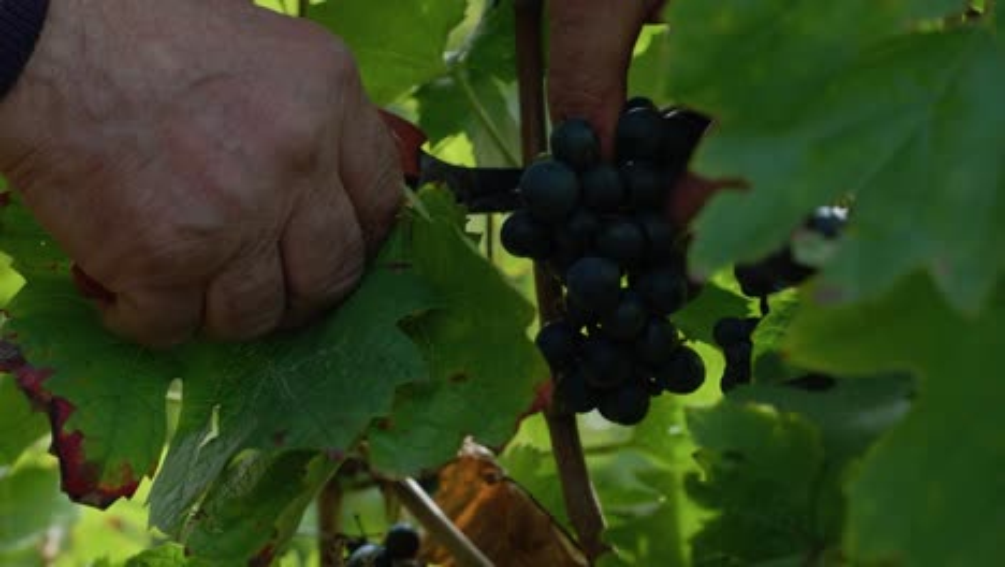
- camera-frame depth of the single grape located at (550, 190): 62 cm
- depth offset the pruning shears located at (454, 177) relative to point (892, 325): 22 cm
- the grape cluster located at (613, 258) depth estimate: 62 cm
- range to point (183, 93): 65 cm
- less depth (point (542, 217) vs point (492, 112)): point (542, 217)
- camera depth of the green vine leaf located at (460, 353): 65 cm
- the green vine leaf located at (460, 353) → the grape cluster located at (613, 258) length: 5 cm
